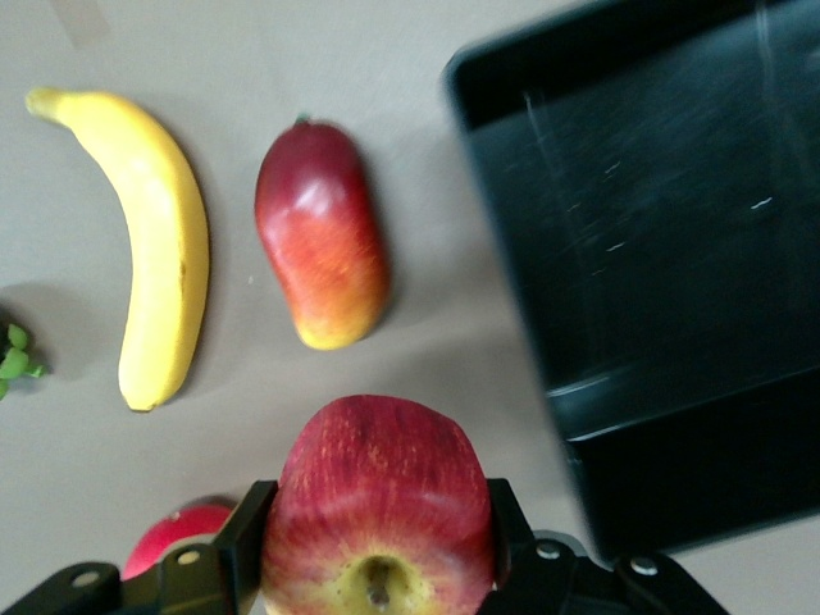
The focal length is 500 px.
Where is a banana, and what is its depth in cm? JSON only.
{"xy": [144, 163], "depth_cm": 25.9}
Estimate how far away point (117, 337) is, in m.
0.32
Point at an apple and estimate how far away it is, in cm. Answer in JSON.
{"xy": [379, 525], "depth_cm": 12.0}
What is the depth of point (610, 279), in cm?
29.4
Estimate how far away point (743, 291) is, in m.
0.29
